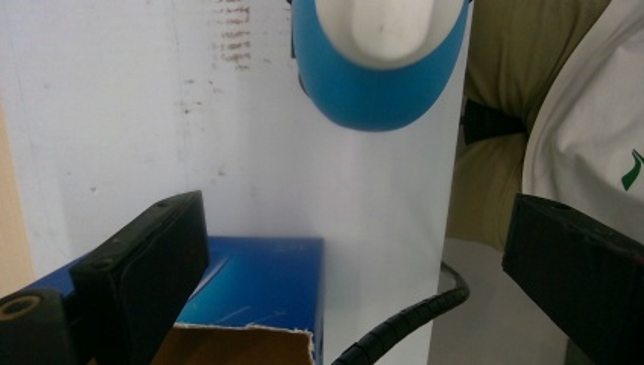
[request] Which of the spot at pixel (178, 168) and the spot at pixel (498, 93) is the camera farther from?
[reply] spot at pixel (498, 93)
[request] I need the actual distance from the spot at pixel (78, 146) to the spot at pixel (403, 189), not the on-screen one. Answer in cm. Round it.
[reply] 37
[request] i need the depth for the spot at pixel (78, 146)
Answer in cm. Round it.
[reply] 37
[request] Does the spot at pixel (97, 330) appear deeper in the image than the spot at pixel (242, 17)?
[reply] No
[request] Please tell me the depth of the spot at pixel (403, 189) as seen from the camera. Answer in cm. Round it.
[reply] 37
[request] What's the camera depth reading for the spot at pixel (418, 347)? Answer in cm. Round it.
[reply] 42
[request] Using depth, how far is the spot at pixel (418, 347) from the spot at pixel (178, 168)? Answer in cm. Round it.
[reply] 37
